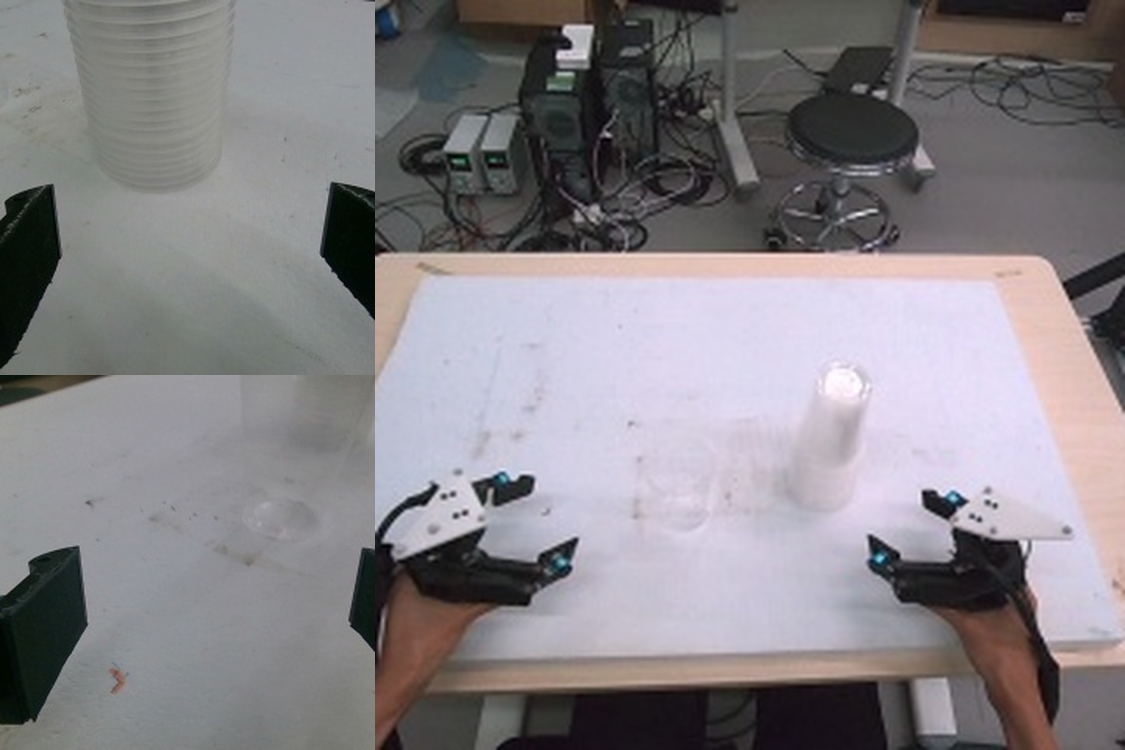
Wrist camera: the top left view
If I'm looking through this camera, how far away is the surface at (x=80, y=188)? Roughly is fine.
167 millimeters
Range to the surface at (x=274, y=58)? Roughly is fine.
274 millimeters
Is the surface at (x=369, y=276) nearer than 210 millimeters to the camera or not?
yep
